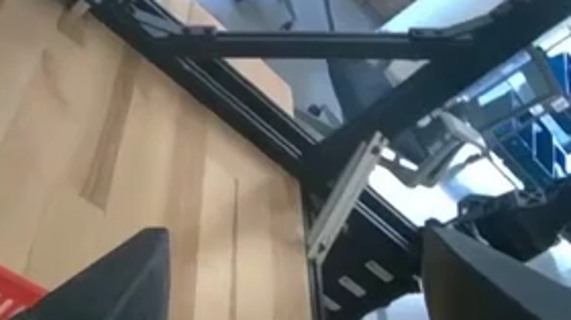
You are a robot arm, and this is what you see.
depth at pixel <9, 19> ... 19.9 inches
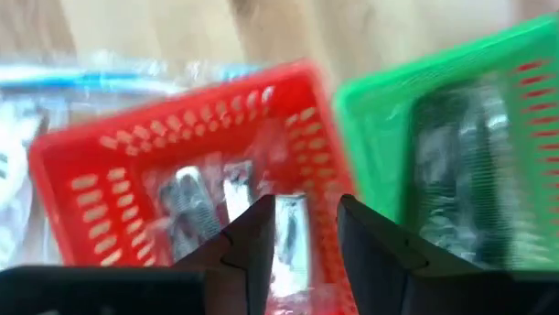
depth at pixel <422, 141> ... 6.9 inches
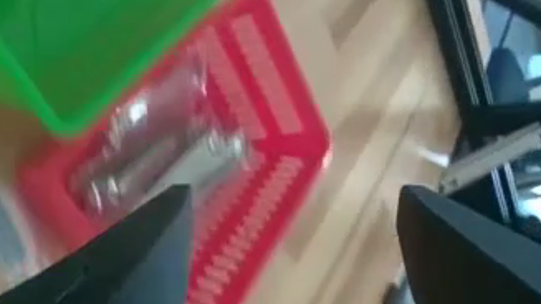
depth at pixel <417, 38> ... 22.8 inches
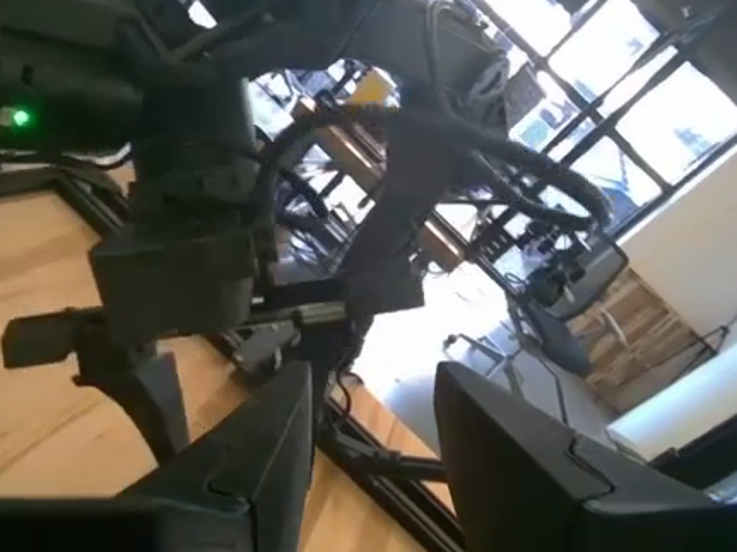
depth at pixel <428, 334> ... 142.3 inches
